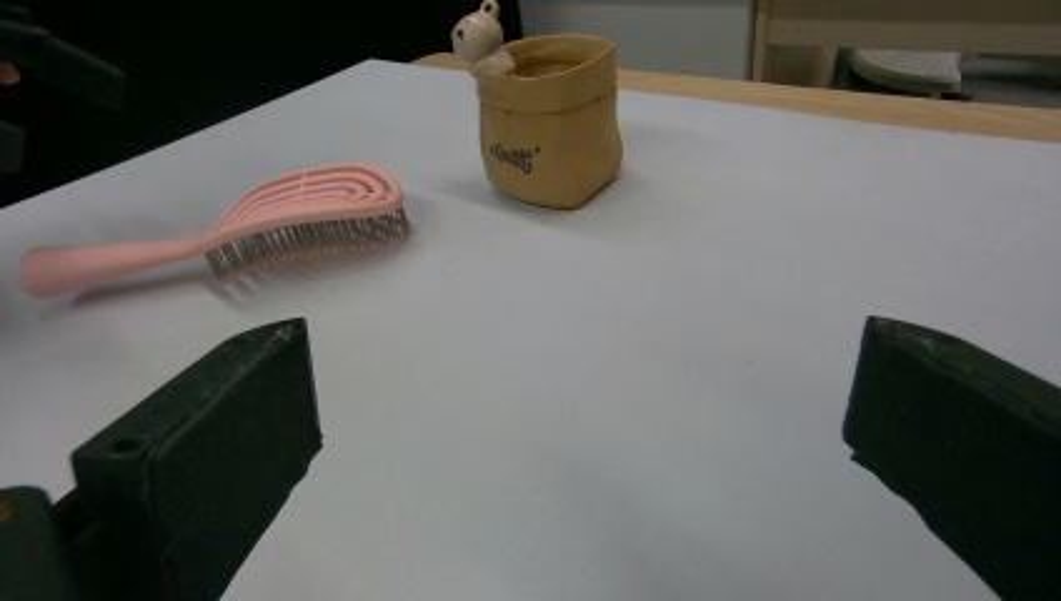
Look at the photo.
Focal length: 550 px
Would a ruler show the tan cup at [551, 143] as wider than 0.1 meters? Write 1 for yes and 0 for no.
0
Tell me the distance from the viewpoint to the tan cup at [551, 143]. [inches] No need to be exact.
Depth: 11 inches.
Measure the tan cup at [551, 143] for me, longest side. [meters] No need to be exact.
Looks like 0.10 meters.
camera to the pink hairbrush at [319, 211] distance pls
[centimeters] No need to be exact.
29 centimeters from the camera.
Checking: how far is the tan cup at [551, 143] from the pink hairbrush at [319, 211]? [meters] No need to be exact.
I'd say 0.13 meters.
